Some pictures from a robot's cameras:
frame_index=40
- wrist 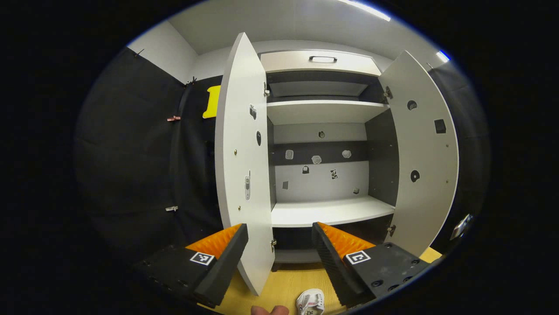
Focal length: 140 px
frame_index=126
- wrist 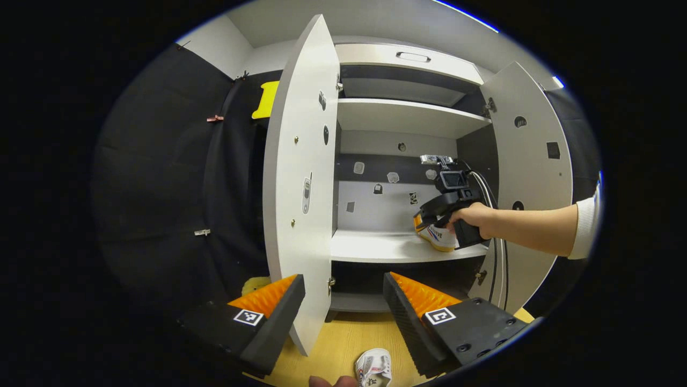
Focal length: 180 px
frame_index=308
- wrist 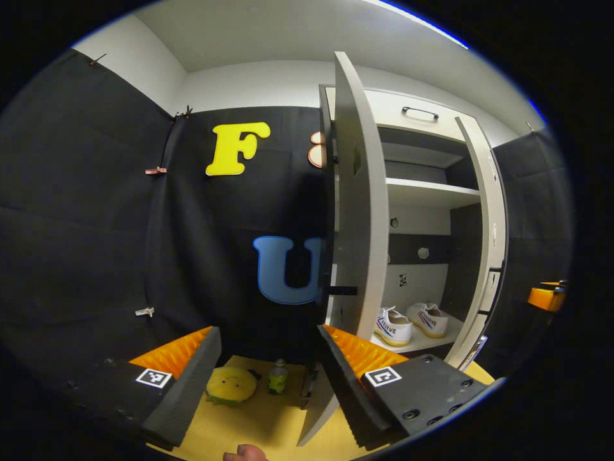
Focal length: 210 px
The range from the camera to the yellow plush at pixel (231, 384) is 17.5 inches.
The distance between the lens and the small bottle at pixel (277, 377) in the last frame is 19.9 inches.
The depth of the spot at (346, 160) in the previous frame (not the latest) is 25.4 inches.
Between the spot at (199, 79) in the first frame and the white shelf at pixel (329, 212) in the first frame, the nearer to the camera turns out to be the white shelf at pixel (329, 212) in the first frame.
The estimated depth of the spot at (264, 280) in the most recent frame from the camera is 32.6 inches.
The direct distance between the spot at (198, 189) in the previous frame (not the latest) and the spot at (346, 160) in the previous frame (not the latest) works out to 31.3 inches.
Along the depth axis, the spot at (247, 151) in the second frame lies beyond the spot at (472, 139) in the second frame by 13.5 inches.
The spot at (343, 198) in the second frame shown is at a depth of 25.9 inches.
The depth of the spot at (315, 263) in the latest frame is 33.3 inches.
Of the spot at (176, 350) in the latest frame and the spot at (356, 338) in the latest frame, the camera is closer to the spot at (176, 350) in the latest frame.
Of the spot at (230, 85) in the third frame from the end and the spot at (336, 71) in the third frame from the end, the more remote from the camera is the spot at (336, 71) in the third frame from the end.
